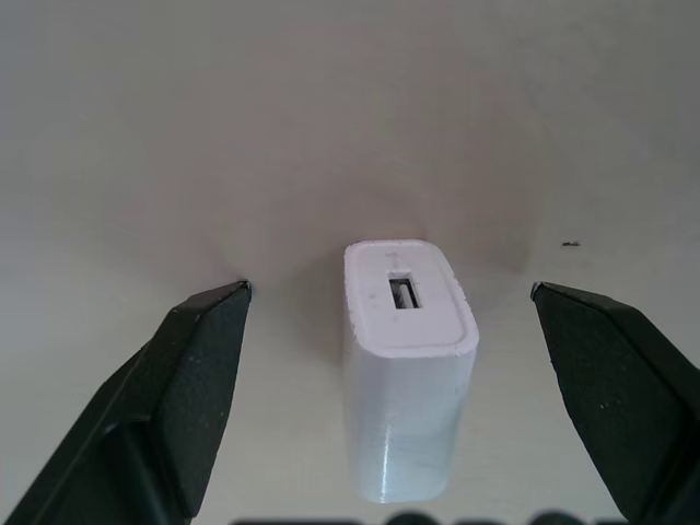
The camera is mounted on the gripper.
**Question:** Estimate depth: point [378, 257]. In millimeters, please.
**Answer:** approximately 95 millimeters

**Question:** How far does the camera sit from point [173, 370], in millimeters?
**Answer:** approximately 63 millimeters

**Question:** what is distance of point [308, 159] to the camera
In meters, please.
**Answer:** approximately 0.090 meters

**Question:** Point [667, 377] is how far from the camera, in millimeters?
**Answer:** approximately 63 millimeters

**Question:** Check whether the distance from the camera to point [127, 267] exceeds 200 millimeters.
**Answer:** no

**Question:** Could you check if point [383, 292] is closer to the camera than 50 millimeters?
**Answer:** no

